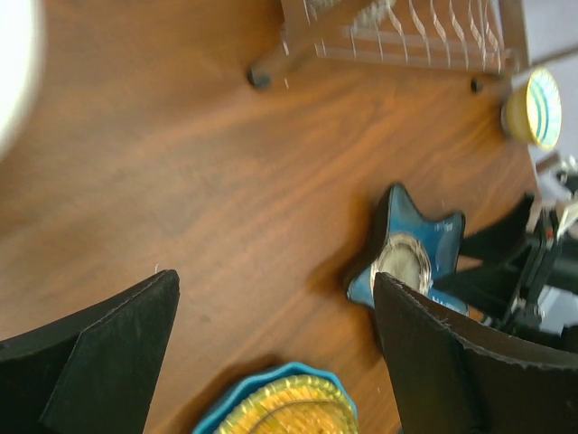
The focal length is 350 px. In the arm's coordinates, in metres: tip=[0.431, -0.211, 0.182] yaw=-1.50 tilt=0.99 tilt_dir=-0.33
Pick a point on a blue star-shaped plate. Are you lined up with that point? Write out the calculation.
Blue star-shaped plate: pixel (410, 246)
Where the gripper would land if it went straight down: (177, 255)
Gap right in the picture ≈ 0.257 m
Gap up in the picture ≈ 0.004 m
Picture right, in the arm's axes = (cos(yaw), sin(yaw)) = (cos(-1.50), sin(-1.50)) = (0.071, -0.997)
Picture up, in the arm's axes = (-sin(yaw), cos(yaw)) = (0.997, 0.071)
Move = gap right × picture right + gap up × picture up = 0.257 × (0.071, -0.997) + 0.004 × (0.997, 0.071) = (0.022, -0.256) m
Target = tip + move = (0.431, -0.211) + (0.022, -0.256) = (0.453, -0.467) m
Length of the move = √(0.022² + (-0.256)²) = 0.257 m
Lined up (within 0.02 m)? 0.257 ≥ 0.02, so no
